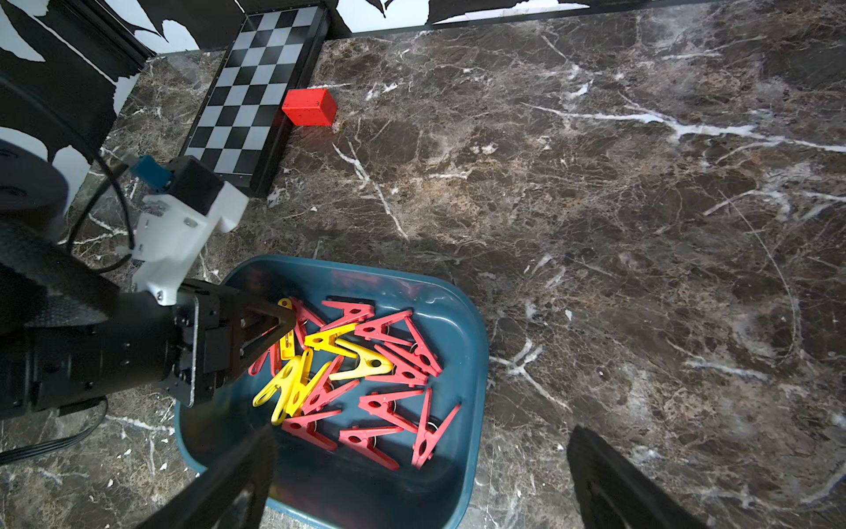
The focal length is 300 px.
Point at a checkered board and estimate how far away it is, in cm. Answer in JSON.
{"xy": [247, 105], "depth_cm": 39.3}
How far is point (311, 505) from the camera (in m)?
0.203
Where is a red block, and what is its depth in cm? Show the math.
Pixel: (309, 106)
Edges: (282, 107), (337, 107)
Span in pixels = 337 − 282 = 55 px
Actual span ≈ 6.8 cm
Depth = focal length × actual span ÷ span in pixels = 300 × 6.8 ÷ 55 = 37.1 cm
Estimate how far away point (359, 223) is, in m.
0.332
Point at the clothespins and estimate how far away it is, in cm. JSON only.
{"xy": [366, 362], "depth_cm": 26.9}
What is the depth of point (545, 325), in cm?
25.5
